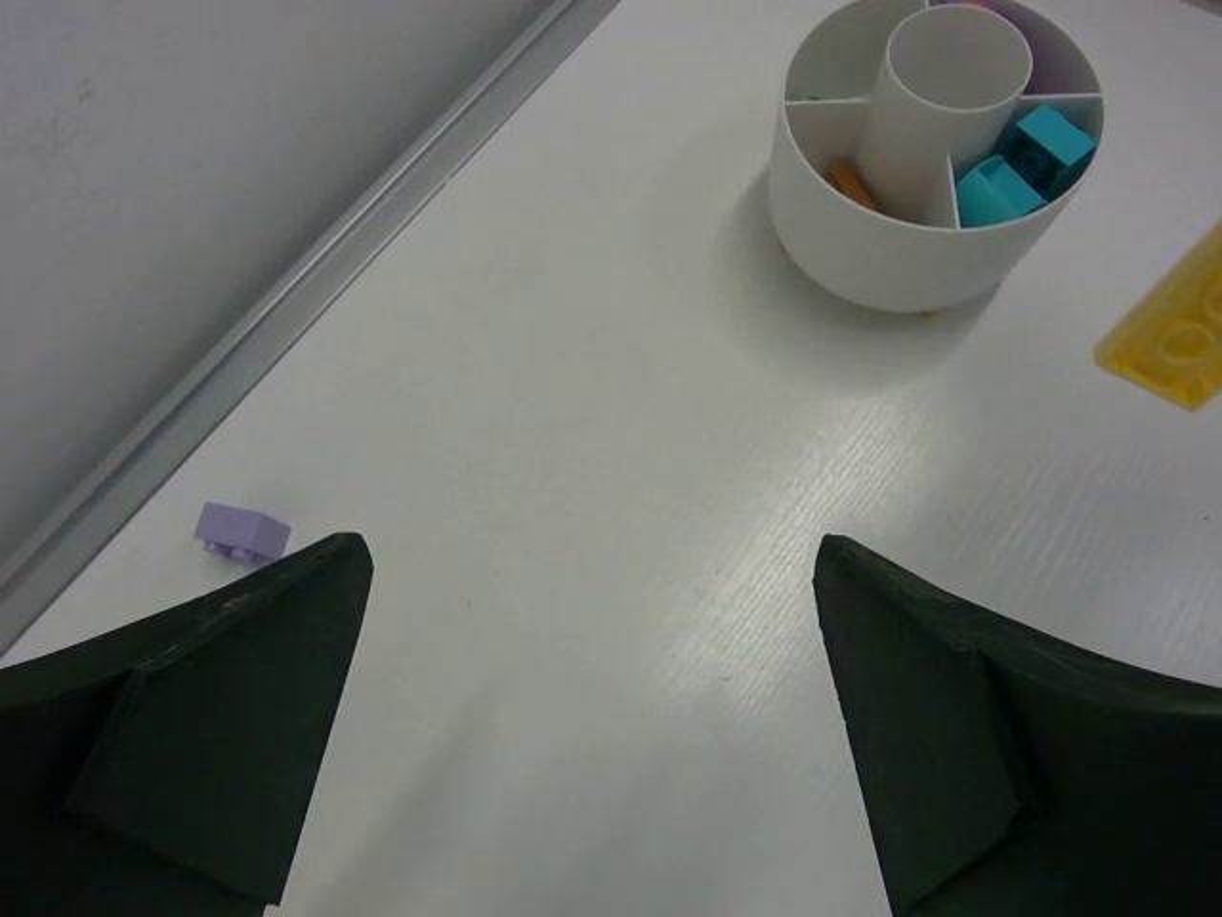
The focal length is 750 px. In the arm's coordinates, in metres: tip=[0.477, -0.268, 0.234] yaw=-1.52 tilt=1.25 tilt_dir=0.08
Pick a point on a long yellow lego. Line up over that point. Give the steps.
Long yellow lego: pixel (1165, 348)
Going straight down, the gripper lands at: (643, 670)
Error right in the image: about 0.281 m
Error up in the image: about 0.162 m
Image right, in the arm's axes = (cos(yaw), sin(yaw)) = (cos(-1.52), sin(-1.52)) = (0.051, -0.999)
Image up, in the arm's axes = (-sin(yaw), cos(yaw)) = (0.999, 0.051)
Move = error right * image right + error up * image up = 0.281 * (0.051, -0.999) + 0.162 * (0.999, 0.051) = (0.176, -0.272) m
Target = tip + move = (0.477, -0.268) + (0.176, -0.272) = (0.653, -0.540) m
Length of the move = sqrt(0.176^2 + (-0.272)^2) = 0.324 m
Lined up before moving (within 0.02 m)? 0.324 >= 0.02, so no
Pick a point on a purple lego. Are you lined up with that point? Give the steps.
Purple lego: pixel (249, 535)
Going straight down, the gripper lands at: (643, 670)
Error right in the image: about -0.191 m
Error up in the image: about 0.062 m
Image right, in the arm's axes = (cos(yaw), sin(yaw)) = (cos(-1.52), sin(-1.52)) = (0.051, -0.999)
Image up, in the arm's axes = (-sin(yaw), cos(yaw)) = (0.999, 0.051)
Move = error right * image right + error up * image up = -0.191 * (0.051, -0.999) + 0.062 * (0.999, 0.051) = (0.052, 0.194) m
Target = tip + move = (0.477, -0.268) + (0.052, 0.194) = (0.529, -0.074) m
Length of the move = sqrt(0.052^2 + 0.194^2) = 0.201 m
Lined up (within 0.02 m)? 0.201 >= 0.02, so no
